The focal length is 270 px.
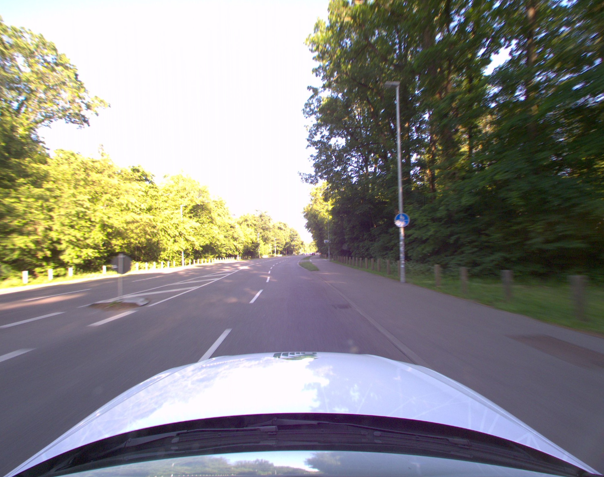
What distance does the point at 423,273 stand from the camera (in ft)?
44.9

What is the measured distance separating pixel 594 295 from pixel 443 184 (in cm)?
825

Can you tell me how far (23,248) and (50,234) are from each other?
1.71m

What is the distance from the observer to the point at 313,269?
71.5 feet

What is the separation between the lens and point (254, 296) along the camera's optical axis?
30.5 feet

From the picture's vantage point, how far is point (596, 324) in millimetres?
4711

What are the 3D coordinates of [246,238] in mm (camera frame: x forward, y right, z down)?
(72891, -15331, 44)

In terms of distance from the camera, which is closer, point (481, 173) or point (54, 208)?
point (481, 173)

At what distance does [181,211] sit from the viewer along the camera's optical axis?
37.2m

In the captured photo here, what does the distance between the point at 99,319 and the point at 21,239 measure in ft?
52.4

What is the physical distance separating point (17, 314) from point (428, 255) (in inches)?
686

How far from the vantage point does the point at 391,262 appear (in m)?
19.0

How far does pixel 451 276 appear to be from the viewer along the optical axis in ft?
36.9

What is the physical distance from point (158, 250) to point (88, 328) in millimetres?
30455

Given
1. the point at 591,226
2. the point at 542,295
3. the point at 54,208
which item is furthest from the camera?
the point at 54,208

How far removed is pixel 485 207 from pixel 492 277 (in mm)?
4391

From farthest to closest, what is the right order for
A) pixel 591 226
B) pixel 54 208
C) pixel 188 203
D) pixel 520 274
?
1. pixel 188 203
2. pixel 54 208
3. pixel 520 274
4. pixel 591 226

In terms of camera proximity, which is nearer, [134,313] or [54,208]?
[134,313]

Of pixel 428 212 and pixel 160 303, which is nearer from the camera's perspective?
pixel 160 303

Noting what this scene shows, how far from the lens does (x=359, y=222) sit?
28.5 m

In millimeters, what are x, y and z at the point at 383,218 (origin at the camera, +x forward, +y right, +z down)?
(28345, 8489, -2016)

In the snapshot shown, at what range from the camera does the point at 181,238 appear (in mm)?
35457

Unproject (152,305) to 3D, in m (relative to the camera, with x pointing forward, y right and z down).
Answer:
(7.82, -4.55, 2.01)
